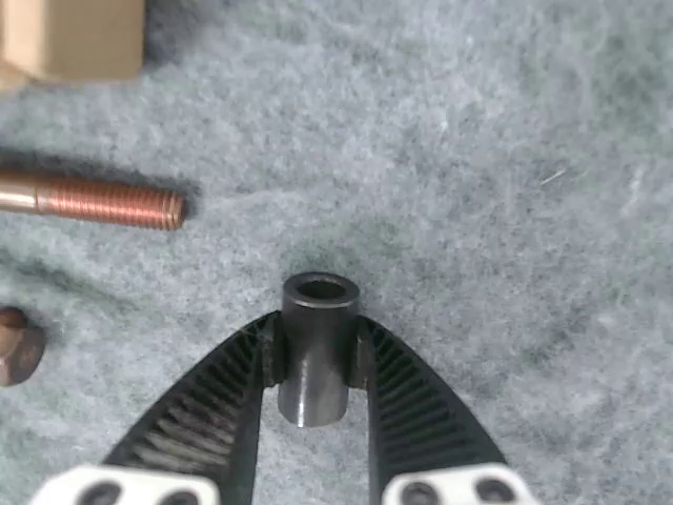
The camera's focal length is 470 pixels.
[request] I'm trying to tell which is farther from the camera, the spot at column 344, row 201 or the spot at column 429, row 461. Format: JSON
[reply] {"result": "spot at column 344, row 201"}
[request] Say the depth of the spot at column 556, row 323. (Unit: m) Format: JSON
[reply] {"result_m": 0.126}
[request] What distance is the sleeve located at column 317, row 364 from the camera at (m)? Format: JSON
[reply] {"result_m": 0.111}
[request] Checking: how far is the spot at column 288, row 234 from my camera right now (m)? Format: JSON
[reply] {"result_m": 0.119}
[request] what is distance of the spot at column 124, row 383 to the camera
(Unit: m) Format: JSON
[reply] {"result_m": 0.129}
[request] Is the spot at column 195, row 383 farther from the camera than the spot at column 47, row 42? Format: JSON
[reply] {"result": true}
